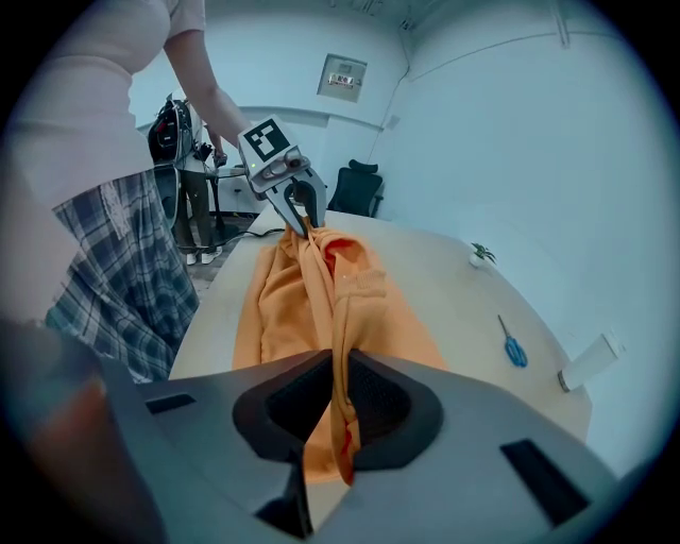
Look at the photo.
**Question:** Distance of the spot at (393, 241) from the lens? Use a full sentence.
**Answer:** The distance between the camera and the spot at (393, 241) comes out to 515 mm.

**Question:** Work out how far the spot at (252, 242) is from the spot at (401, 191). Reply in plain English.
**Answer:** Straight-line distance, the spot at (252, 242) to the spot at (401, 191): 1477 mm.

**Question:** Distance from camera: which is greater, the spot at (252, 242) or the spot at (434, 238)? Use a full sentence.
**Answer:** Comparing the spot at (434, 238) and the spot at (252, 242), the more distant object is the spot at (434, 238).

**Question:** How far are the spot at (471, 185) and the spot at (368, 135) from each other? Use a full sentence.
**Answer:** The direct distance between the spot at (471, 185) and the spot at (368, 135) works out to 1481 mm.

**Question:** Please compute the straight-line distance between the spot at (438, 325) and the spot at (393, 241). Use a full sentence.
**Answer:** The real-world distance between the spot at (438, 325) and the spot at (393, 241) is approximately 322 mm.

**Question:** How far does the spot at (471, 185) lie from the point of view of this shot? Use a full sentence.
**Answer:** The estimated depth of the spot at (471, 185) from the camera is 704 mm.

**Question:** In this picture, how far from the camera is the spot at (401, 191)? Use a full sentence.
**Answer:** The range from the camera to the spot at (401, 191) is 1388 mm.

